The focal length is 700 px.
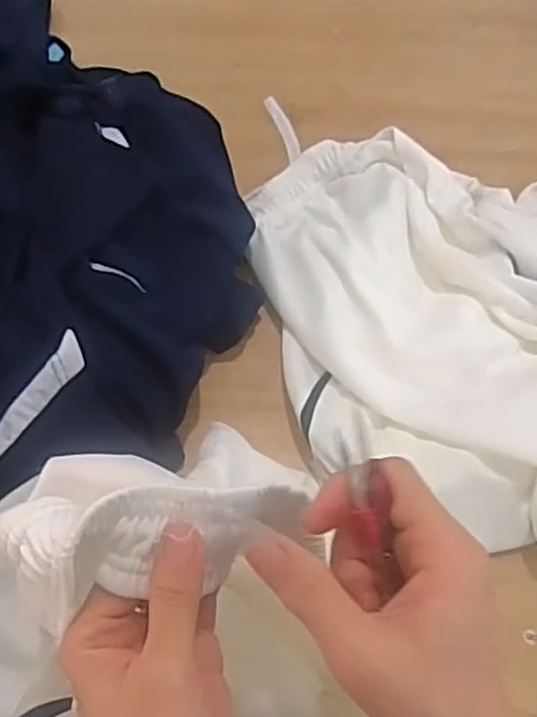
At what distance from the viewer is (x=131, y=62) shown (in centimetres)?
84.8

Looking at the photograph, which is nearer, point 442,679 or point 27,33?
point 442,679

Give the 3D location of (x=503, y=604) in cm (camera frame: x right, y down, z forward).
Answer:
(17.7, 18.7, 51.8)

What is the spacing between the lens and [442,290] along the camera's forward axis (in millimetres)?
633

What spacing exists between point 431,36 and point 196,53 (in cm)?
27.6

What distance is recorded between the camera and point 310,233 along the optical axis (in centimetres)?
66.7

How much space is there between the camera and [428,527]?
0.822 ft

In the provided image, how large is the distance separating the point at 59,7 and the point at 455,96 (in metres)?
0.480

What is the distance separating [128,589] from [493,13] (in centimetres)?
87.2

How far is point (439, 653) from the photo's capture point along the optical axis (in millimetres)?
236

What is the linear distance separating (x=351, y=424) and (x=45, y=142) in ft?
1.081

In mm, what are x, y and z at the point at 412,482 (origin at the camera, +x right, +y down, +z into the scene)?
(53, 47, 260)

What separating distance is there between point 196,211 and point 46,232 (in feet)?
0.419

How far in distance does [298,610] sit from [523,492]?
13.23 inches

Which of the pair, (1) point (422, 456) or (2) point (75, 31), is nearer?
(1) point (422, 456)

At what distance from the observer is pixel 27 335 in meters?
0.517

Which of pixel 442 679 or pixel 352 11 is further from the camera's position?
pixel 352 11

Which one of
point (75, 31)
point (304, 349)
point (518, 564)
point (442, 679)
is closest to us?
point (442, 679)

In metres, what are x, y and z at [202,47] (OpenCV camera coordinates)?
(-0.079, -0.358, 0.871)

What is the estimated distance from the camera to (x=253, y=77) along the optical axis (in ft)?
2.778

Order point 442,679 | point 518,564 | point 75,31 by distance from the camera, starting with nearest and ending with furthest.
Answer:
point 442,679 < point 518,564 < point 75,31

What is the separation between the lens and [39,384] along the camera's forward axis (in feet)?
1.606

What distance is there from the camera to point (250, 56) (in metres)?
0.869
